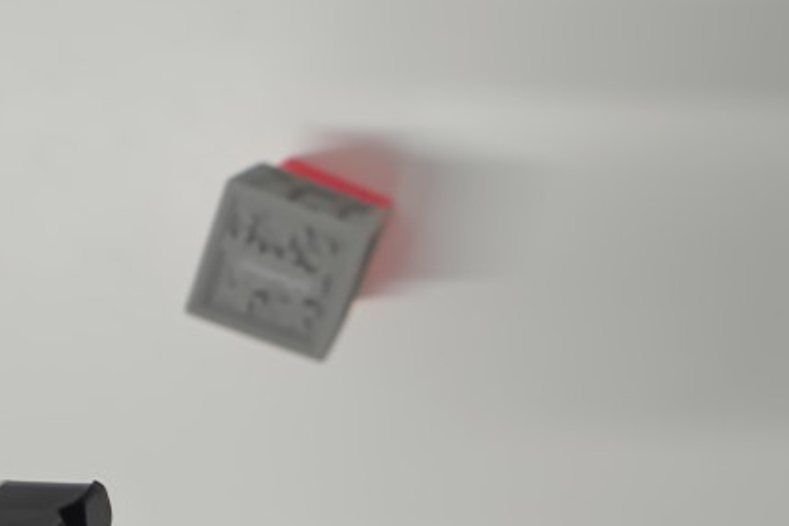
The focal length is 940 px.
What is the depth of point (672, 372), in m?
0.462
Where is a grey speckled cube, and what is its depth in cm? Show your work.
Location: (292, 242)
Edges: (211, 232), (359, 287)
Size in pixels = sqrt((359 - 211)**2 + (287 - 232)**2) = 158 px
Physical size ~ 5.7 cm
Depth = focal length * physical size / size in pixels = 940 * 5.7 / 158 = 33.9 cm
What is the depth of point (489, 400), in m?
0.466
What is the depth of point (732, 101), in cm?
43.5
